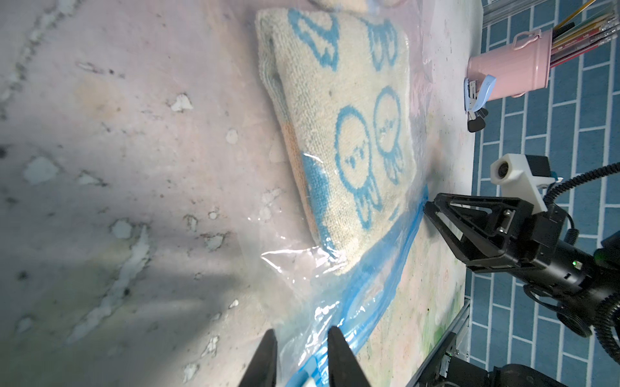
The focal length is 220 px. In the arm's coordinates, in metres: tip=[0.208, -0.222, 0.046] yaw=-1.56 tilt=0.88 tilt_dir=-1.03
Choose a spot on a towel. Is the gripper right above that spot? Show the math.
Towel: at (334, 59)
Going straight down, the gripper lands at: (259, 303)
Gap right in the image ≈ 0.033 m
Gap up in the image ≈ 0.123 m
Image right, in the arm's axes = (cos(yaw), sin(yaw)) = (cos(-1.56), sin(-1.56)) = (0.011, -1.000)
Image up, in the arm's axes = (-sin(yaw), cos(yaw)) = (1.000, 0.011)
Move = gap right * image right + gap up * image up = 0.033 * (0.011, -1.000) + 0.123 * (1.000, 0.011) = (0.123, -0.032) m
Goal = tip + move = (0.208, -0.222) + (0.123, -0.032) = (0.331, -0.254) m
Distance to move = sqrt(0.123^2 + (-0.032)^2) = 0.127 m
Lined up (within 0.02 m)? 0.127 >= 0.02, so no
